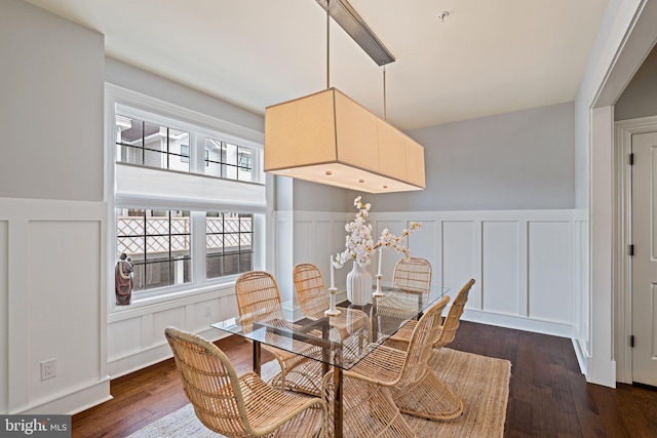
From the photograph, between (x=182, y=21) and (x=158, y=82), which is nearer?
(x=182, y=21)

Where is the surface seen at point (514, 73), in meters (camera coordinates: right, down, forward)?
(1.66, -1.30, 2.90)

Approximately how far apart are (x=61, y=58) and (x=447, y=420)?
3.43m

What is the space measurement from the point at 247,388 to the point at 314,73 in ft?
8.18

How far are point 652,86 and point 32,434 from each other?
190 inches

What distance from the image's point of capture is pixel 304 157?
168 centimetres

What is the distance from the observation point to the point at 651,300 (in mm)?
2529

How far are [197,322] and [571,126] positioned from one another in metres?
4.52

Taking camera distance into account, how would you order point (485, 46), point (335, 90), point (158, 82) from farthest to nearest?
point (158, 82), point (485, 46), point (335, 90)

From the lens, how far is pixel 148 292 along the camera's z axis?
3.01 meters

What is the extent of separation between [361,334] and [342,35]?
2.01 m

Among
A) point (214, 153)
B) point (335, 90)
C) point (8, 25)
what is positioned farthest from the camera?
point (214, 153)

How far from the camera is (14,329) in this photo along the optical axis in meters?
1.92

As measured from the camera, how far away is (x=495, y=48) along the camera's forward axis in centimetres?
247

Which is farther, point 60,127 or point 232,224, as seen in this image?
point 232,224

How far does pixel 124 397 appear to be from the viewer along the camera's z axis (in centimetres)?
237

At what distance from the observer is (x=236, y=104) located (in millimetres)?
3580

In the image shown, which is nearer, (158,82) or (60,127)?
(60,127)

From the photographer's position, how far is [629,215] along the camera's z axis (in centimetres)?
256

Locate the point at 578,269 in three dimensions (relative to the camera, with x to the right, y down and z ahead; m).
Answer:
(2.44, 0.49, 3.18)

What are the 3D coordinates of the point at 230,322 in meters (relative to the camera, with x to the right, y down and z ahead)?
(-0.61, 0.65, 2.02)

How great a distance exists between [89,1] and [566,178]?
4.50 meters

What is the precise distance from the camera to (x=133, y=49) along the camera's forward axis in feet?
8.14
